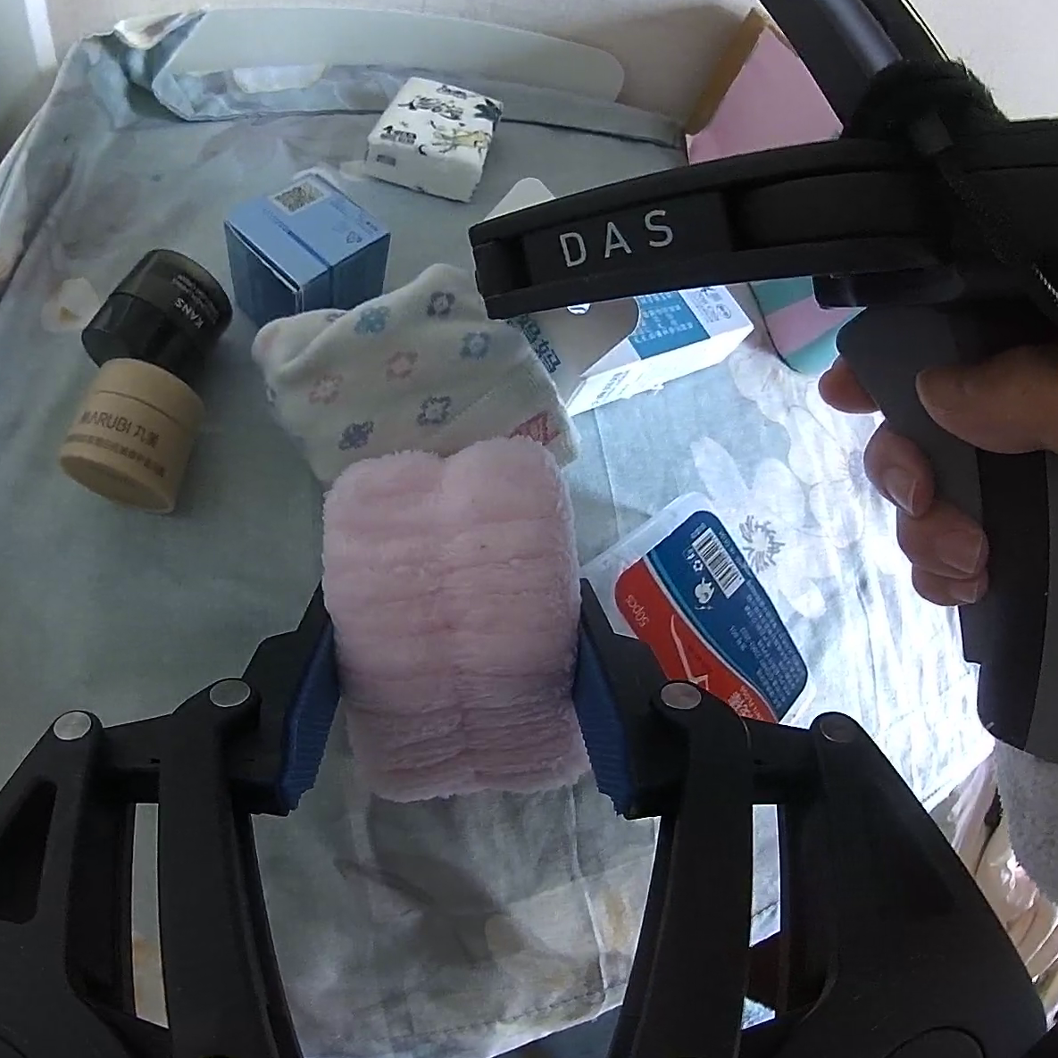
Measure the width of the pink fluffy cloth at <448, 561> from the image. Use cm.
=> 4.7 cm
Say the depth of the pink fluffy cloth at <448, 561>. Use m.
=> 0.104 m
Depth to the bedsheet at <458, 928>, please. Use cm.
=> 12.1 cm
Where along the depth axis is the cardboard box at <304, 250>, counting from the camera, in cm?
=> 15.5 cm
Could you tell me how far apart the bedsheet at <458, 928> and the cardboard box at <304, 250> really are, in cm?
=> 21.0 cm
